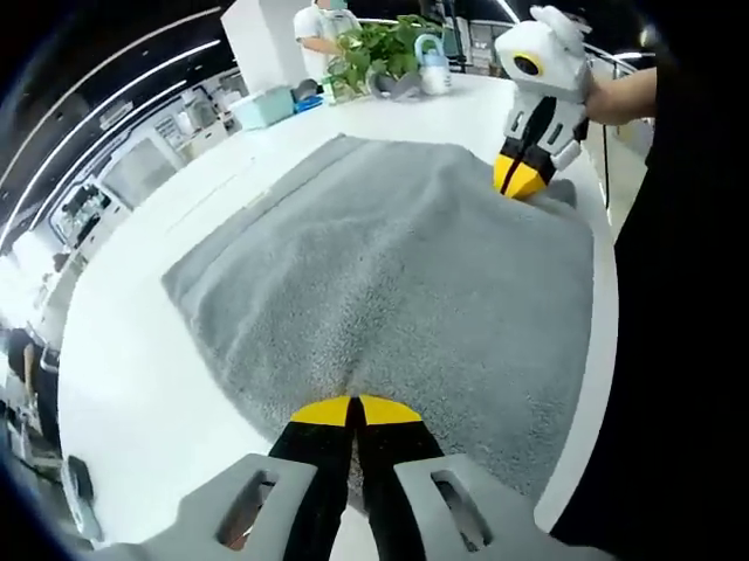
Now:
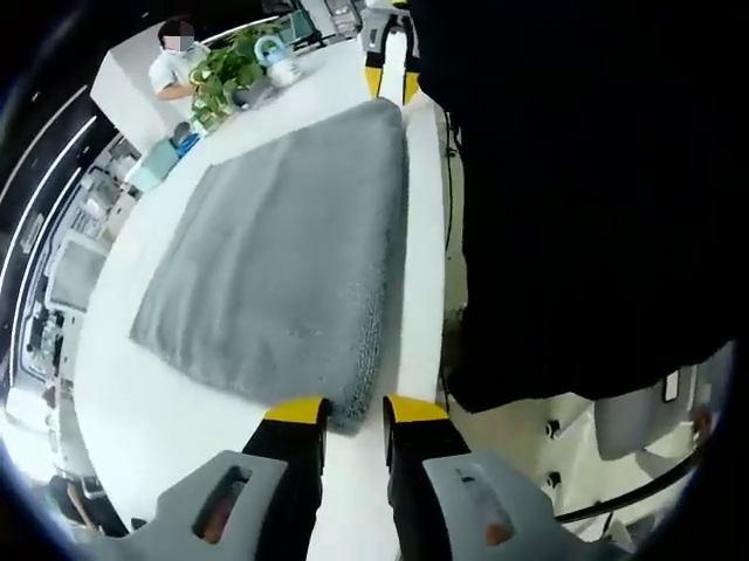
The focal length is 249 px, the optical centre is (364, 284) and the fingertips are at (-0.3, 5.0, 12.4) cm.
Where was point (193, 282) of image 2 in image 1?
[282, 270]
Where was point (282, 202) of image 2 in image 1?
[435, 228]
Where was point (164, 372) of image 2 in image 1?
[187, 349]
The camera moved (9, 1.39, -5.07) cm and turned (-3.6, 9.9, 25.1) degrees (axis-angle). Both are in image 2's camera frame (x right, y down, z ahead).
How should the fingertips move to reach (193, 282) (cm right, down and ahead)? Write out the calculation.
Match in image 1: (282, 270)
Lens distortion: too large to triangulate
Depth: about 22.5 cm
Right of the camera: about -18.6 cm
Down from the camera: about -0.3 cm
From the fingertips = (right, down, depth) - fingertips = (-18.6, -0.3, 22.5) - (-0.3, 5.0, 12.4) = (-18.3, -5.3, 10.1) cm
Would the fingertips close on that exact spot? no
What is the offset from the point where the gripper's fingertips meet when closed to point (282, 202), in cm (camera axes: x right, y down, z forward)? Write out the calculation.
Match in image 1: (435, 228)
Lens distortion: too large to triangulate
Depth: about 22.9 cm
Right of the camera: about -8.1 cm
Down from the camera: about -8.2 cm
From the fingertips = (right, down, depth) - fingertips = (-8.1, -8.2, 22.9) - (-0.3, 5.0, 12.4) = (-7.8, -13.2, 10.5) cm
Would the fingertips close on that exact spot? no
